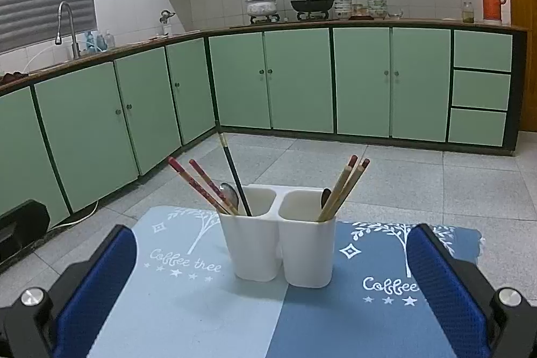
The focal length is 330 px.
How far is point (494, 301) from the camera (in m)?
0.07
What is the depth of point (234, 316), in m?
0.38
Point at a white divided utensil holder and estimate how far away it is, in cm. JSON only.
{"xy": [284, 230], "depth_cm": 38.3}
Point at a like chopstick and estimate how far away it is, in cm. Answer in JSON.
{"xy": [191, 182], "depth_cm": 37.2}
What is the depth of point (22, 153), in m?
1.18
